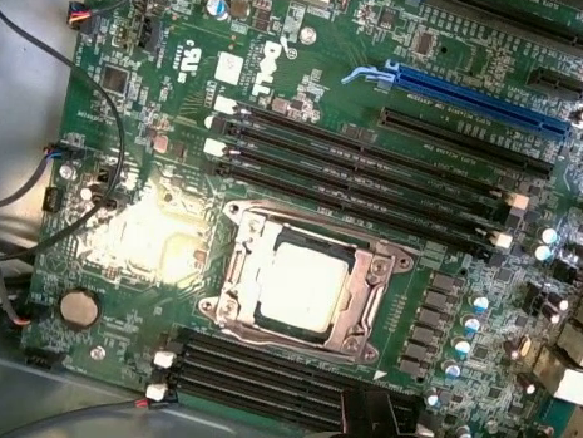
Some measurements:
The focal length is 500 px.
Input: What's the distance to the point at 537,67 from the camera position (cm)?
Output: Approximately 23.8 cm
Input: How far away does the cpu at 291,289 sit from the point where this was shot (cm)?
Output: Approximately 25.8 cm
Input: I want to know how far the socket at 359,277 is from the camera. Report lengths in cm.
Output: Approximately 25.5 cm
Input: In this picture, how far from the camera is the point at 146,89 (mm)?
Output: Approximately 256 mm
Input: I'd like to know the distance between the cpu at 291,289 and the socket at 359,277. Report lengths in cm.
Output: Approximately 3.6 cm
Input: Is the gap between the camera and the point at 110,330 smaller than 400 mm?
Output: Yes
